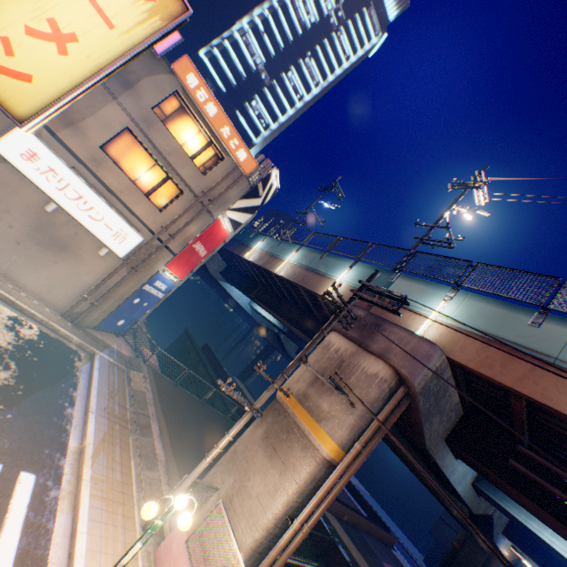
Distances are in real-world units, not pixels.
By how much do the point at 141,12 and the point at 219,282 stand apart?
28.4 metres

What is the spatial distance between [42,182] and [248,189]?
9.61 m

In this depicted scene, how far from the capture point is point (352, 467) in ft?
27.5

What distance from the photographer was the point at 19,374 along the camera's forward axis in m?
8.82

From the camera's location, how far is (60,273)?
13.2 meters

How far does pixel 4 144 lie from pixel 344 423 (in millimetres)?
16144

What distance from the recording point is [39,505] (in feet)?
20.5

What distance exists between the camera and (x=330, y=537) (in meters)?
13.4

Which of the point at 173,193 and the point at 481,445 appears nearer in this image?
the point at 481,445

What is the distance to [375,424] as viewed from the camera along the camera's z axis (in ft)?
27.4

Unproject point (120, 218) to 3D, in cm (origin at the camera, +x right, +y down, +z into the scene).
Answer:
(-784, -314, 1368)

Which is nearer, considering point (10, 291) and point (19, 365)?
point (19, 365)

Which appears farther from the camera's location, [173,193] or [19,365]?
[173,193]

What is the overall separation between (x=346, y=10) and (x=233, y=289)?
161 ft

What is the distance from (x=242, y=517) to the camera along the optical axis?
8133 millimetres

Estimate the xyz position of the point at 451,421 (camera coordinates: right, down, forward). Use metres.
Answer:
(6.06, 4.97, 10.23)

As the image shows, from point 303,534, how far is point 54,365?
33.4 feet

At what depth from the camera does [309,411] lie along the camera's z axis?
9219 millimetres

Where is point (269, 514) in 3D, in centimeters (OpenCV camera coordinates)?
(-38, 638, 784)

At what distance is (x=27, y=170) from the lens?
1161 cm

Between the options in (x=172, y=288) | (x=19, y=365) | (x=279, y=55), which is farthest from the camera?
(x=279, y=55)

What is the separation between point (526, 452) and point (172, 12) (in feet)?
45.9

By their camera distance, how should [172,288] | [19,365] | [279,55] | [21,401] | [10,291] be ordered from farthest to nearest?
1. [279,55]
2. [172,288]
3. [10,291]
4. [19,365]
5. [21,401]
